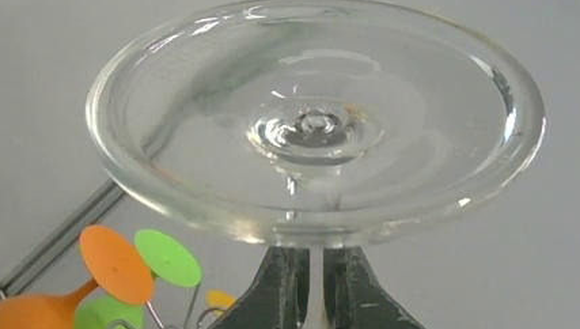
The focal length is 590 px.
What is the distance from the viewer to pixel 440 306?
722 millimetres

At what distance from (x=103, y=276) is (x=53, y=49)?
14.37 inches

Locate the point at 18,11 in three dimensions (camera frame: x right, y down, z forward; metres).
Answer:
(-0.285, -0.161, 0.645)

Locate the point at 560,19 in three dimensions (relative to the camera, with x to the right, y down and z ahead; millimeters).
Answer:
(363, -194, 765)

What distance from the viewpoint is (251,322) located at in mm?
92

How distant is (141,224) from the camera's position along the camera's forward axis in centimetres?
91.8

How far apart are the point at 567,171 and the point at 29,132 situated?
2.230ft

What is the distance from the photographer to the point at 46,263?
0.947 meters

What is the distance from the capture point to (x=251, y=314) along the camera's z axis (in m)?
0.095

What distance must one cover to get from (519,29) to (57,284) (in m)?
0.784

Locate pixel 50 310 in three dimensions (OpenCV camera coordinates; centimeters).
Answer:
(-18.9, 11.7, 47.8)

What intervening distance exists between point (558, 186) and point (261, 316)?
69.8cm

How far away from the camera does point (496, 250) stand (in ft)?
2.342

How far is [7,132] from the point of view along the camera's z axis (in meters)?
0.749

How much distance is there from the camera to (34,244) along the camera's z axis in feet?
3.058

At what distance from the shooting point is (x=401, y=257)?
29.83 inches

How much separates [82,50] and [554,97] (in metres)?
0.594

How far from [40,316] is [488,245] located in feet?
1.672
